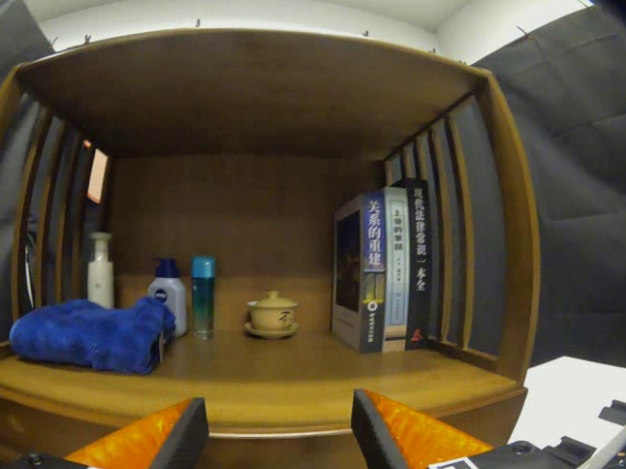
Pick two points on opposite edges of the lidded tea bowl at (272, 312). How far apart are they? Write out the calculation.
Physical size ≈ 7.6 cm
Edges: (246, 315), (295, 315)
Size in pixels = 295 − 246 = 49 px
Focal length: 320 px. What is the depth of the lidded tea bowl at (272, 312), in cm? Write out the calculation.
Depth = focal length × physical size ÷ size in pixels = 320 × 7.6 ÷ 49 = 49.6 cm
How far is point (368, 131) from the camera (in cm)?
44.4
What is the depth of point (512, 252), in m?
0.250
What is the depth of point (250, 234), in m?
0.563
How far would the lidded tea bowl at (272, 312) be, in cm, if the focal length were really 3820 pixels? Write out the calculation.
Depth = focal length × physical size ÷ size in pixels = 3820 × 7.6 ÷ 49 = 592.5 cm
